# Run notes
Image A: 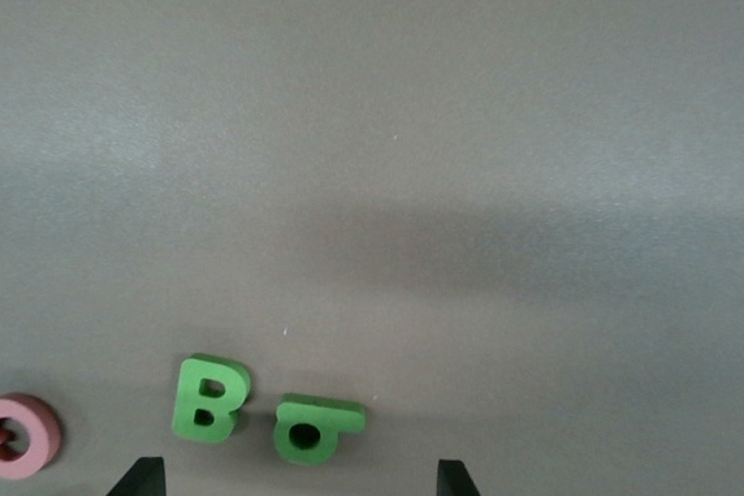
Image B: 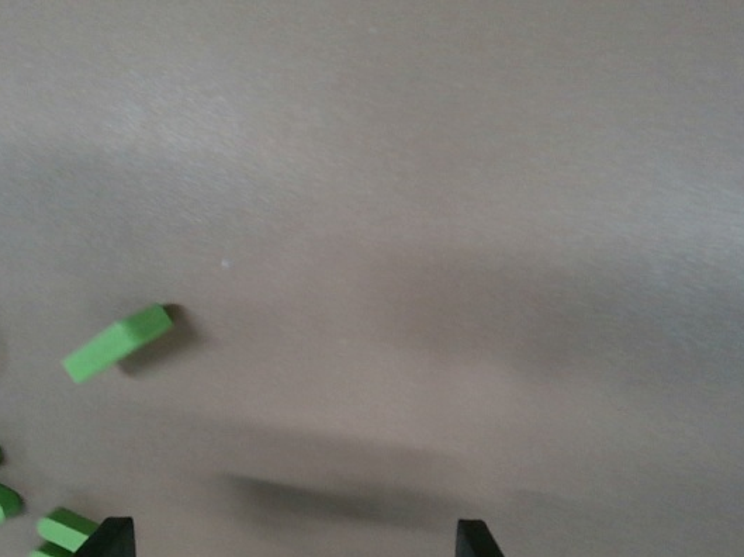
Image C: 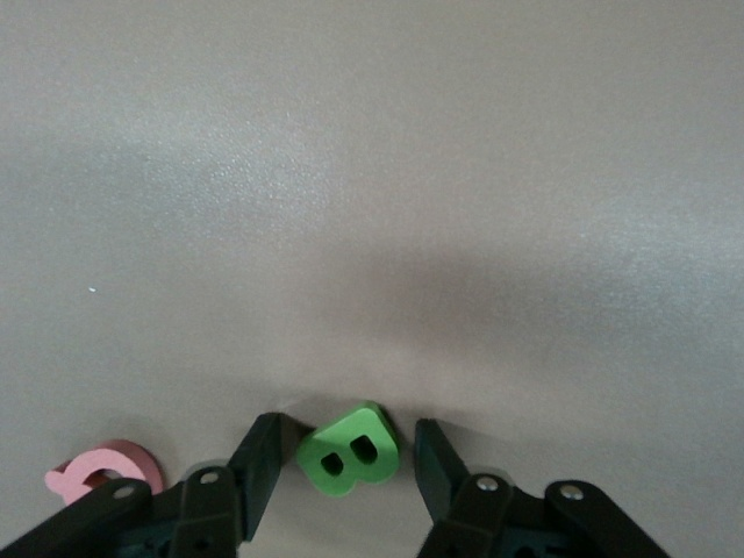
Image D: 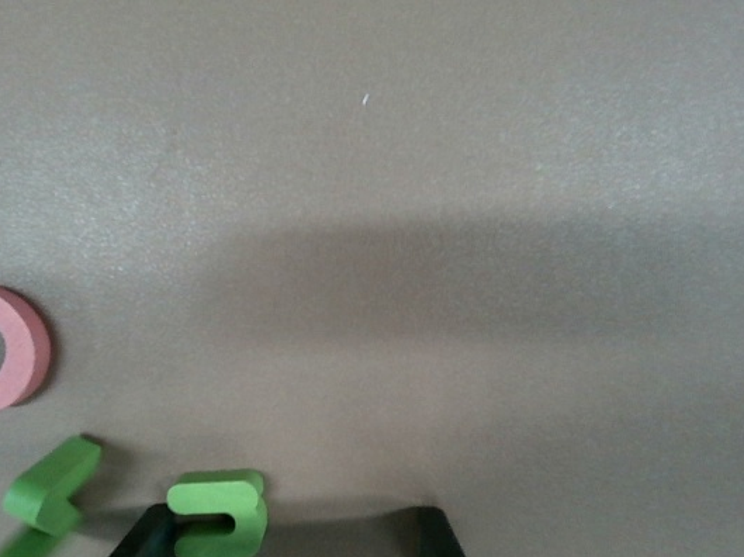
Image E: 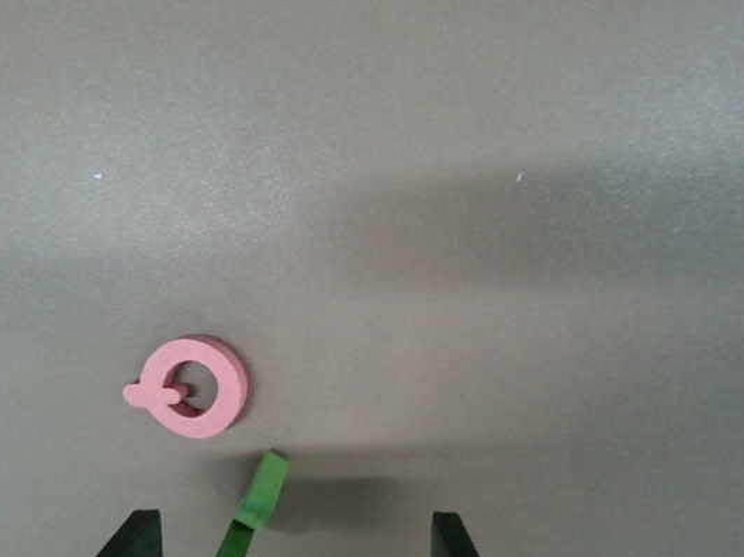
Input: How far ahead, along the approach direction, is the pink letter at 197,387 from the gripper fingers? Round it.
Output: 2 centimeters
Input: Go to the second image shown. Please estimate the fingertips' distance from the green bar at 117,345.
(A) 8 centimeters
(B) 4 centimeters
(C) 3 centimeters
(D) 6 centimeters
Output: A
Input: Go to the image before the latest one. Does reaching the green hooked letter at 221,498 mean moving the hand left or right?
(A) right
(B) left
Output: B
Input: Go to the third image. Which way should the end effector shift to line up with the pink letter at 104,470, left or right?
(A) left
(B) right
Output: A
